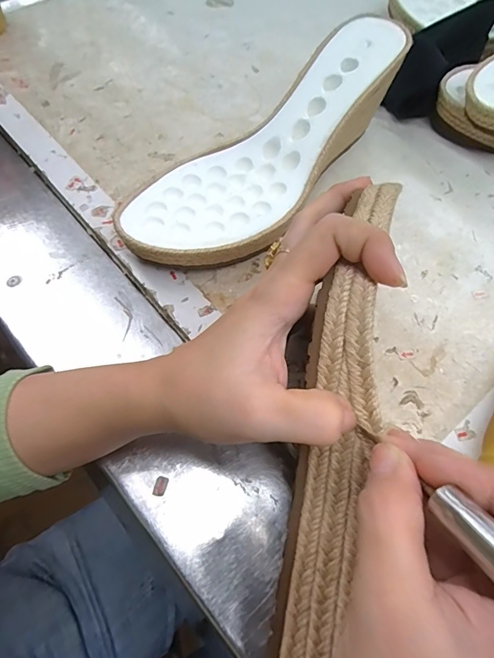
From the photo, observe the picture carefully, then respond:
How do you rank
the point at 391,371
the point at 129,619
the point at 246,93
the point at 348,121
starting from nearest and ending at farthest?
the point at 391,371 → the point at 348,121 → the point at 129,619 → the point at 246,93

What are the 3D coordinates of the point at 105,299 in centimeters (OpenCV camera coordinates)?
(-10.2, -2.1, 29.4)

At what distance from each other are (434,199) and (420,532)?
0.276 meters

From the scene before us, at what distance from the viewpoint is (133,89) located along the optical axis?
0.382 metres

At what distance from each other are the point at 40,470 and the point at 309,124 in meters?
0.282

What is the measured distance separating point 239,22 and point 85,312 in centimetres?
36.9

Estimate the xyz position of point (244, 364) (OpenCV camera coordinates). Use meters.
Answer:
(-0.001, 0.015, 0.169)

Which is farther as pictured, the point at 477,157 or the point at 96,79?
the point at 96,79

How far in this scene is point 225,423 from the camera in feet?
0.523

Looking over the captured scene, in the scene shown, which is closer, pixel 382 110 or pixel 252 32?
pixel 382 110

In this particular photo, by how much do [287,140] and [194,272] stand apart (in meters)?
0.119

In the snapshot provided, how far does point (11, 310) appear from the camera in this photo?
0.957 feet

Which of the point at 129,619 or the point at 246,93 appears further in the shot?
the point at 246,93

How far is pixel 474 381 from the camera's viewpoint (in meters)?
0.254

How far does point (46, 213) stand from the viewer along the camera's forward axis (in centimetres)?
33.3

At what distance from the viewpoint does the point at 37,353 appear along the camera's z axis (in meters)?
0.280

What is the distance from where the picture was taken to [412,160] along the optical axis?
0.345 meters

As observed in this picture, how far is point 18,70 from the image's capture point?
391mm

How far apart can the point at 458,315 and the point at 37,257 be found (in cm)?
30.8

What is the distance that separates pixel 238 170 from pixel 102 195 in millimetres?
108

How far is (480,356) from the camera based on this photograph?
262 mm

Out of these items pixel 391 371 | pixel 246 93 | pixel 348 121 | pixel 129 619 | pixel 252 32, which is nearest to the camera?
pixel 391 371

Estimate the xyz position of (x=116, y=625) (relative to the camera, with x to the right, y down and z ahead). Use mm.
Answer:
(-110, 249, 342)
